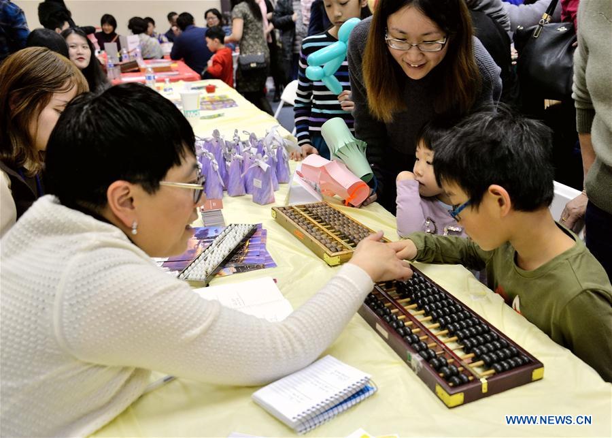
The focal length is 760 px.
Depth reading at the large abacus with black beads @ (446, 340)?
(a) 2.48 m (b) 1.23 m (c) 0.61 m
(b) 1.23 m
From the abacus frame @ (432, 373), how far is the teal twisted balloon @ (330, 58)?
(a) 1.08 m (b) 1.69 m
(a) 1.08 m
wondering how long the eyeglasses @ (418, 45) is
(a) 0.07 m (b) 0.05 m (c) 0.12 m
(c) 0.12 m
